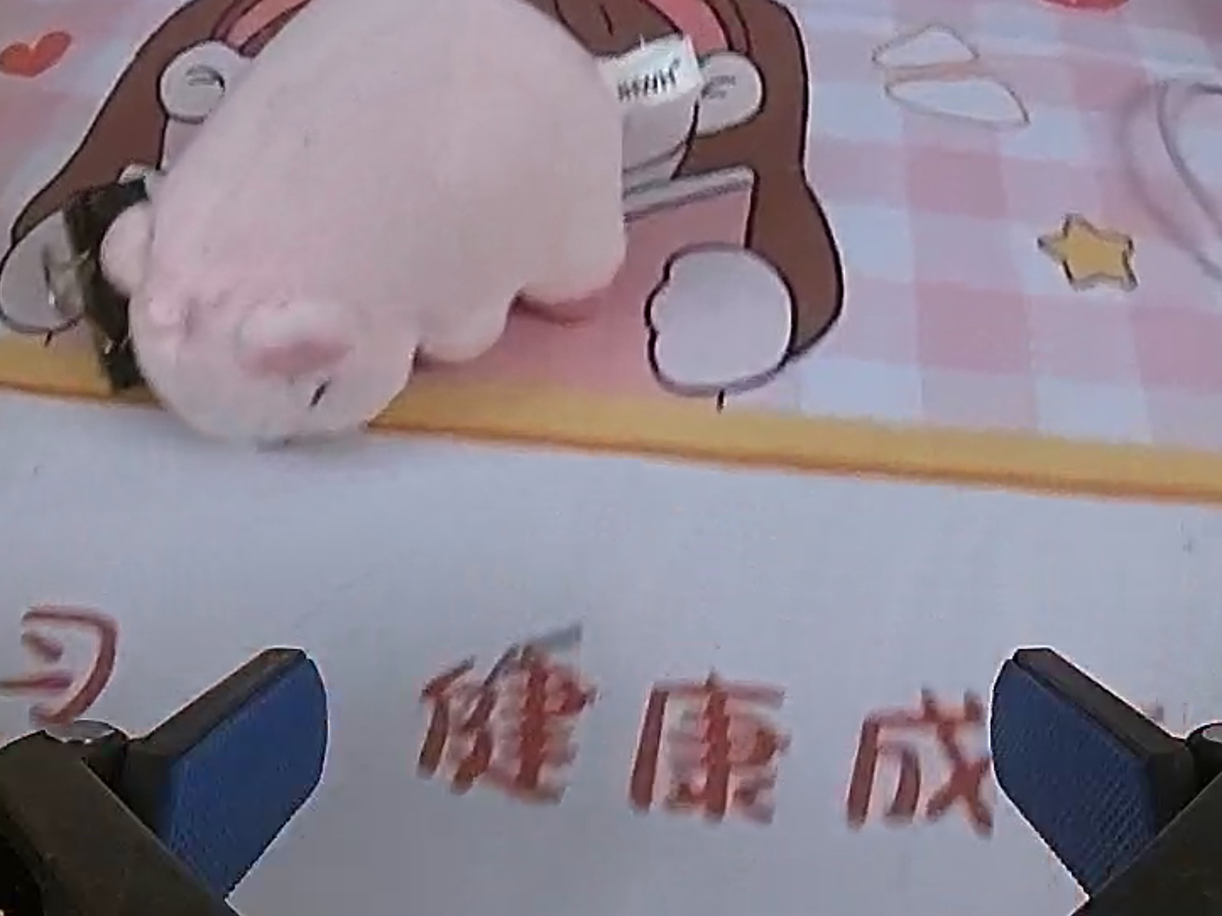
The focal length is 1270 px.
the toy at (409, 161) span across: 9.9cm
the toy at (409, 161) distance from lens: 22.1cm
